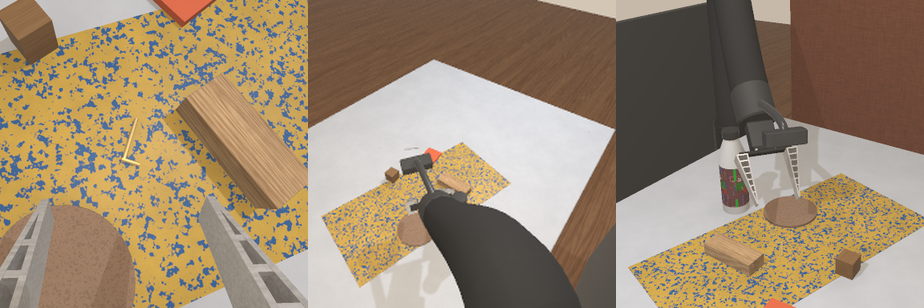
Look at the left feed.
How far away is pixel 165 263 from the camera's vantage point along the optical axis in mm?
152

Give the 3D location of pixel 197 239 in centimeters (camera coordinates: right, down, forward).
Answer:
(2.8, 5.9, 16.1)

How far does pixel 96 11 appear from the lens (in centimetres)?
18.2

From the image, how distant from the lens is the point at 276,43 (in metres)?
0.22

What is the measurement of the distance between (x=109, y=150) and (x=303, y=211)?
149mm

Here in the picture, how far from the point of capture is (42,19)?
5.42 inches

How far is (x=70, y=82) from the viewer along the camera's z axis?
162 mm

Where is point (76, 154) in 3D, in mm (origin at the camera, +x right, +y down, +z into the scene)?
(-58, 1, 151)

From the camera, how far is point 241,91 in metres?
0.20

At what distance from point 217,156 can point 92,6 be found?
0.16 metres

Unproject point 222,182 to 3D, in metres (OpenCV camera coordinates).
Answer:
(0.048, 0.021, 0.176)

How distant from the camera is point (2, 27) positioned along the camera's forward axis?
157mm

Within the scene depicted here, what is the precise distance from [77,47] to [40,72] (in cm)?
3.7

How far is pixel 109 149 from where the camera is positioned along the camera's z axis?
0.520ft

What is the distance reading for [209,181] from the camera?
173mm
